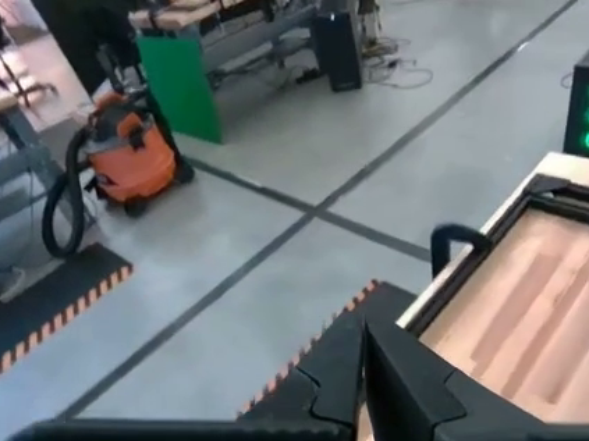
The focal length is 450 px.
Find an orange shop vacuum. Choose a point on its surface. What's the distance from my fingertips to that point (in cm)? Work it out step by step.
Where the fingertips would meet: at (366, 332), depth ≈ 11.0 cm
Orange shop vacuum: at (121, 146), depth ≈ 267.0 cm
Ahead = object depth - fingertip depth = 267.0 - 11.0 = 256.0 cm
Right of the fingertips ≈ -121.5 cm
Down from the fingertips ≈ -65.8 cm
Distance = √(ahead² + right² + down²) = √(256.0² + (-121.5)² + (-65.8)²) = 290.9 cm
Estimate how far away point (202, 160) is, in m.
3.245
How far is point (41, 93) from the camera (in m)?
4.597
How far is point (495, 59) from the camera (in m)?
3.593
